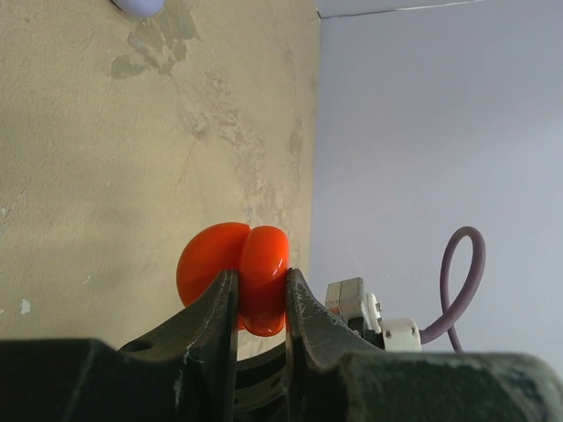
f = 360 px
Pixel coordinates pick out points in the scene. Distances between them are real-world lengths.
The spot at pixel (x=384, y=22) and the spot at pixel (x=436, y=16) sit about 10.4 cm from each other.
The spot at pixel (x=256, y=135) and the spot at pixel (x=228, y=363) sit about 37.8 cm from each other.
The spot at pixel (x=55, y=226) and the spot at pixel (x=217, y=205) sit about 18.2 cm from each other.
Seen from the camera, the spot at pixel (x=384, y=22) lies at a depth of 76.3 cm.
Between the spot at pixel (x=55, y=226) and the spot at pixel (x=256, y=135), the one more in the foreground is the spot at pixel (x=55, y=226).
